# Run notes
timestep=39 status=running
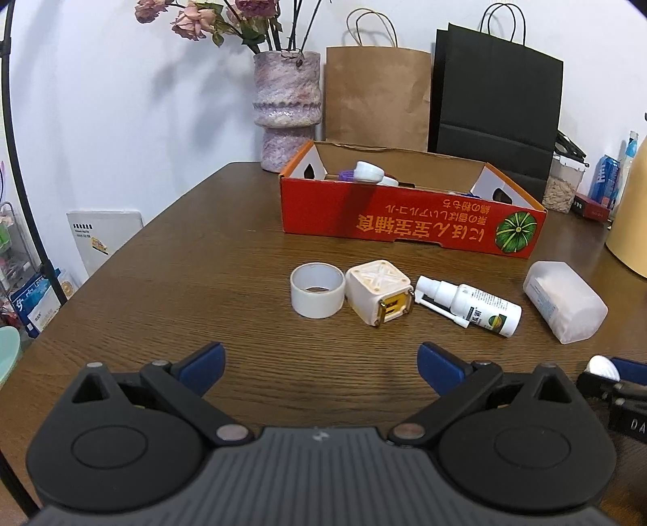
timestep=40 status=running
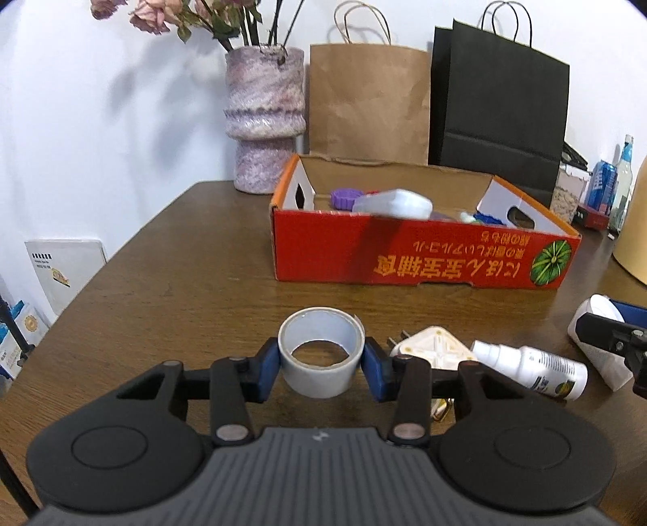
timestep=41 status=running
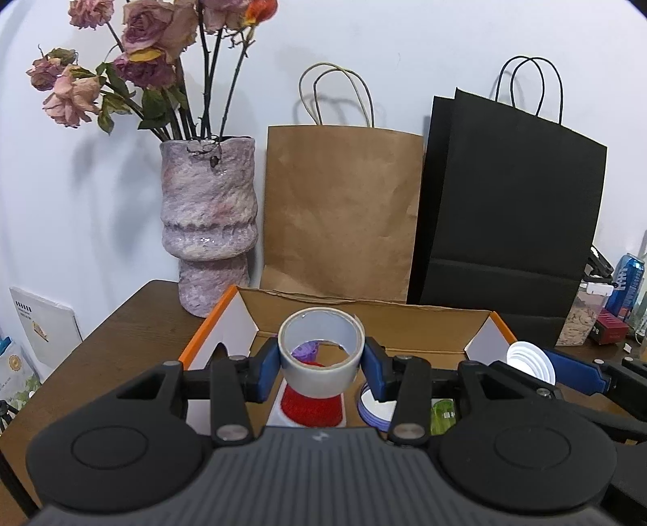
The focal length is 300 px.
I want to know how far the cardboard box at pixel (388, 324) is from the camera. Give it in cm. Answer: 35.4
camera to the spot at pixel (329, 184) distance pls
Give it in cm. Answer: 36.2
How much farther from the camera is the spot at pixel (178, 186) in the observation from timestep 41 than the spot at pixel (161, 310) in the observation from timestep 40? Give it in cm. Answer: 8.1
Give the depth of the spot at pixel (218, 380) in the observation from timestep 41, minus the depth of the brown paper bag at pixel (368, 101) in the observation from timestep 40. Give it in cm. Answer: -34.3
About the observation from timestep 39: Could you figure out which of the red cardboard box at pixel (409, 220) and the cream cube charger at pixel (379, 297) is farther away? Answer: red cardboard box
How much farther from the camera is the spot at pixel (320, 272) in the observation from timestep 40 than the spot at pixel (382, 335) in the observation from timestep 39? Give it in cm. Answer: 3.4
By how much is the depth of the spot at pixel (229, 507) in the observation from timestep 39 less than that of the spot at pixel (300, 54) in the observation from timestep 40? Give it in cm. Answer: 33.8
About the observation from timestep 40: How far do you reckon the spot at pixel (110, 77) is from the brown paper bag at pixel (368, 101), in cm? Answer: 55.4
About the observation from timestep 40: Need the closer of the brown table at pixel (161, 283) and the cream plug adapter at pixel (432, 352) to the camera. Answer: cream plug adapter
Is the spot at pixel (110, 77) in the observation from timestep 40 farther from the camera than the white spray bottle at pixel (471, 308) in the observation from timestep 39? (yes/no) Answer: yes
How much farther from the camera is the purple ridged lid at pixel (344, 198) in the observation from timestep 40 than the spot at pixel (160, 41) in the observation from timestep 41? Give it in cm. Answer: 22.1
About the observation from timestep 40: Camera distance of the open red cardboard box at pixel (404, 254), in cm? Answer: 24.9
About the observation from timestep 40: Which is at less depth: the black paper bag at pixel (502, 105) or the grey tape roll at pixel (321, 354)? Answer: grey tape roll
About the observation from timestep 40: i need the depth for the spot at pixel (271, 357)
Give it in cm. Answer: 12.2
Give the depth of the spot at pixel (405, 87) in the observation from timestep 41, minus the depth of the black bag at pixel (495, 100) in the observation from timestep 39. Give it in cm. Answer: -6.2
